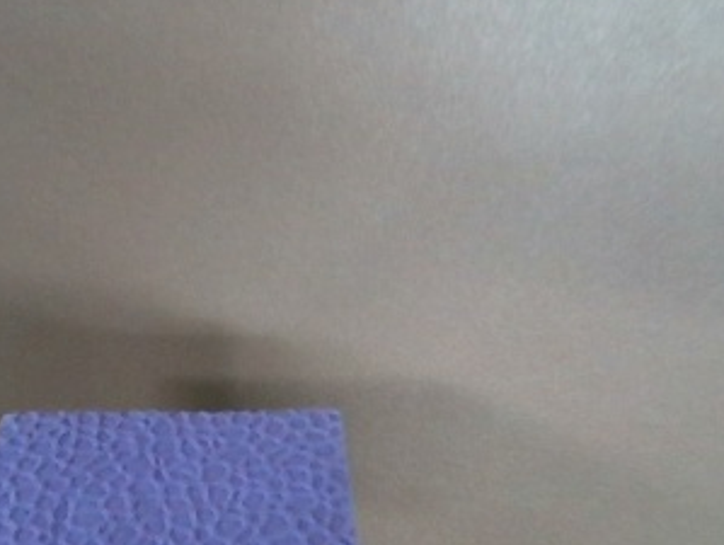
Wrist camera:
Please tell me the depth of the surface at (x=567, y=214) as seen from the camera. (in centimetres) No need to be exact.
About 20cm
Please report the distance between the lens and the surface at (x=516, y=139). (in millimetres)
About 189mm
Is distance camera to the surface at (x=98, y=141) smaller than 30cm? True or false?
True
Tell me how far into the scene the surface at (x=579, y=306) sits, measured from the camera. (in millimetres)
About 202mm
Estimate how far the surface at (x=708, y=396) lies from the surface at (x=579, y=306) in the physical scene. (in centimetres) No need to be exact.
About 4cm
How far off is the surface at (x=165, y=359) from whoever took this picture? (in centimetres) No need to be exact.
About 20cm
